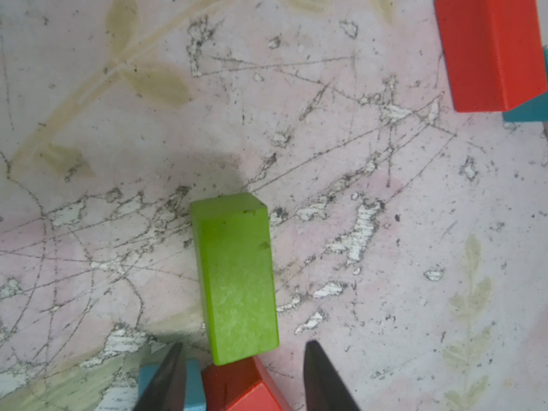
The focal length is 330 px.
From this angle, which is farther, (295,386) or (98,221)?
(295,386)

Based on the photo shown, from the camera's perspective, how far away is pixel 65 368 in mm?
148

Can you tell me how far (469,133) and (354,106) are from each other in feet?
0.263

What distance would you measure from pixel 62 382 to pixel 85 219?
0.072 meters

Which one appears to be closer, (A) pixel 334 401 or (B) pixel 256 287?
(A) pixel 334 401

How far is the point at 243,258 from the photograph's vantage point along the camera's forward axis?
0.136 meters

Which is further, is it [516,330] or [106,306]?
[516,330]

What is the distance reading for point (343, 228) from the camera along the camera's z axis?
0.608ft

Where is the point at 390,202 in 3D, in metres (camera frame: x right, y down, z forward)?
(0.065, -0.002, 0.193)

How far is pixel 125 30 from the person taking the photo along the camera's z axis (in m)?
0.127

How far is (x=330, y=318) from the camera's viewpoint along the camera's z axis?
0.195m

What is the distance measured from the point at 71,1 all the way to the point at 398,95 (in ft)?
0.527

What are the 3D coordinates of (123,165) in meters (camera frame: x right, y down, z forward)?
(-0.067, -0.017, 0.138)

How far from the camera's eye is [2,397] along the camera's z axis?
0.462 feet

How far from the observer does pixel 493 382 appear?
25.5cm

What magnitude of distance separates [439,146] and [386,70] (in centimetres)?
5.5

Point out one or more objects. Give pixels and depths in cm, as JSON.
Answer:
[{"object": "green brick", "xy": [236, 278], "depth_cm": 13.6}]

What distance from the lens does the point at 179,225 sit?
153 millimetres
